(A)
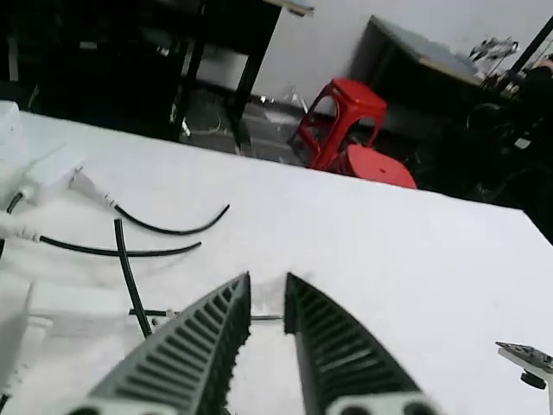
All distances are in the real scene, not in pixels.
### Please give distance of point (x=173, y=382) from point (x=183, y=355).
approximately 0.007 m

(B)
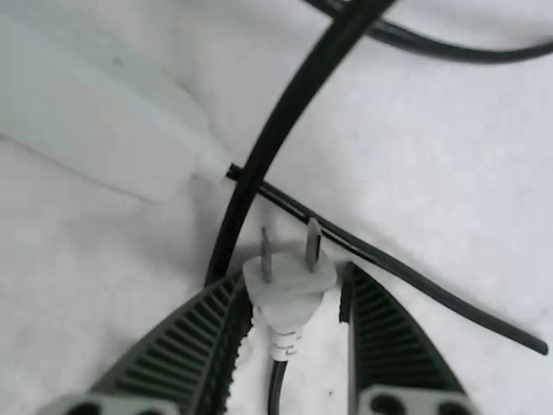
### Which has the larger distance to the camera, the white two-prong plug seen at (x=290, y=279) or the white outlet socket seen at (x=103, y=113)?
the white two-prong plug

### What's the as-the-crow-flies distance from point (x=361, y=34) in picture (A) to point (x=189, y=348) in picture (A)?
approximately 1.962 m

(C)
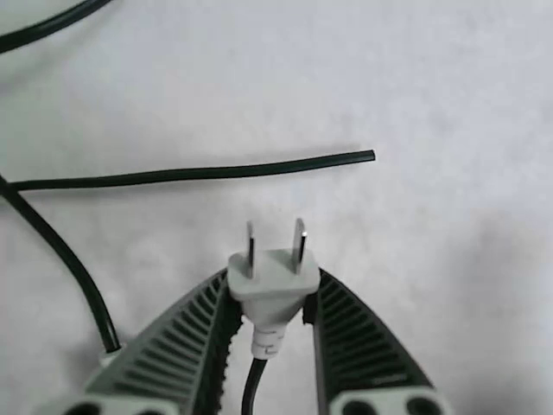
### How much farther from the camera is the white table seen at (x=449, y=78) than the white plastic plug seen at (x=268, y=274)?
approximately 0.057 m

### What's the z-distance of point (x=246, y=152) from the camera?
approximately 0.174 m

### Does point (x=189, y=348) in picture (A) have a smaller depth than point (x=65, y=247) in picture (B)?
yes

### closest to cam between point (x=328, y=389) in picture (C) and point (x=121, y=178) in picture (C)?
point (x=328, y=389) in picture (C)

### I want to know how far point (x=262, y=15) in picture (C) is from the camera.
approximately 0.166 m

